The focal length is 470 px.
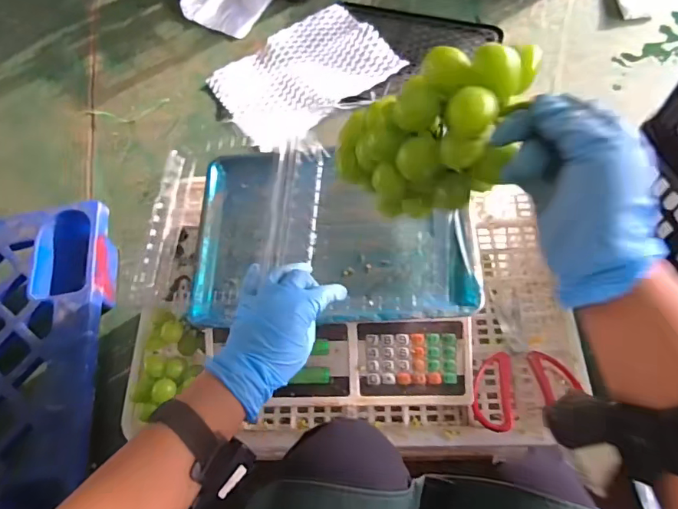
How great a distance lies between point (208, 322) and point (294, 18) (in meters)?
1.160

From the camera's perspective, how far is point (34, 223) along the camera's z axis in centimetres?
101.3

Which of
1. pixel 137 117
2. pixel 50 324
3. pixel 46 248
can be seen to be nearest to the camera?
pixel 50 324

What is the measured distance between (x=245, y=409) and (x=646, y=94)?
1241 millimetres

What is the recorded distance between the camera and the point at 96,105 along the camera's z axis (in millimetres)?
1305

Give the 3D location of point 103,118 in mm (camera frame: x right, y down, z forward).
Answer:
(-643, -371, 1273)

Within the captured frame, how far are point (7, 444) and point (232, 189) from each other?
59.3 centimetres

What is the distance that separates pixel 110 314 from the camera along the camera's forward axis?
1.027 meters

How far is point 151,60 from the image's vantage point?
1.344m

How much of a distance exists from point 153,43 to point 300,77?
0.477m

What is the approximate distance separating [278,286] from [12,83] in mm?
1329

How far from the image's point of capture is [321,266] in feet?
1.824

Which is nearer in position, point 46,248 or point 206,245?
point 206,245

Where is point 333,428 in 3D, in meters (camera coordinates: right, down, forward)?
(-0.006, 0.174, 0.466)

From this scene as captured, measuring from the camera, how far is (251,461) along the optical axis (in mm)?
423

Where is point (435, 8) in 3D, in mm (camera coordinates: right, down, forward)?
(278, -712, 1348)

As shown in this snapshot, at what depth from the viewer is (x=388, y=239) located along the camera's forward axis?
0.570 meters

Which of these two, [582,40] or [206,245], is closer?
[206,245]

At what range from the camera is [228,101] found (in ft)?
4.113

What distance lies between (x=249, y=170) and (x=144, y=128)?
0.761m

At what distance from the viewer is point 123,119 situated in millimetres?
1268

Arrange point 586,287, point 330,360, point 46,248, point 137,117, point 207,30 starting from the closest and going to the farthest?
point 586,287
point 330,360
point 46,248
point 137,117
point 207,30
